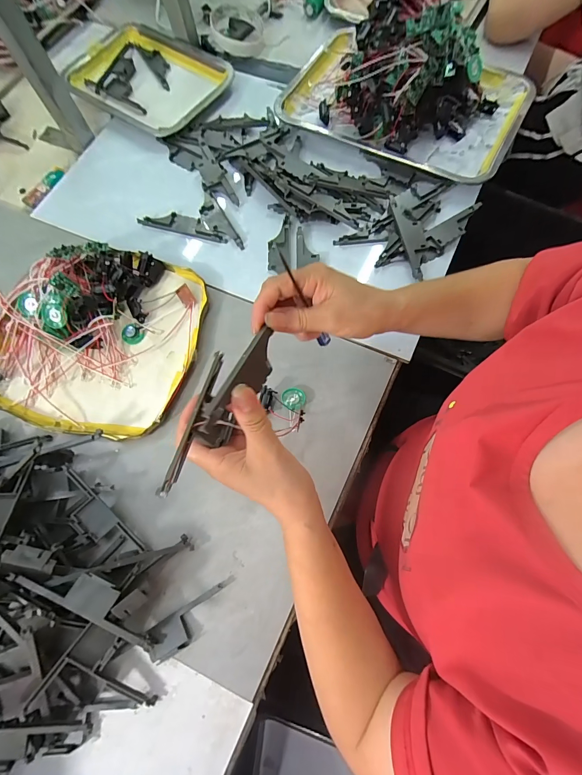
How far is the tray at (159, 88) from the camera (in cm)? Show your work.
Edge pixels: (89, 50), (207, 108)
Actual span ~ 22.0 cm
Span in pixels = sqrt((207 - 89)**2 + (108 - 50)**2) = 131 px
Focal length ~ 330 px
Distance from the camera = focal length * actual span / span in pixels = 330 * 22.0 / 131 = 55.4 cm
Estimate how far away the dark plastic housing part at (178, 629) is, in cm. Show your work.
Edge pixels: (147, 638), (233, 578)
Actual span ~ 10.7 cm
Span in pixels = sqrt((233 - 147)**2 + (638 - 578)**2) = 105 px
Distance from the camera = focal length * actual span / span in pixels = 330 * 10.7 / 105 = 33.6 cm
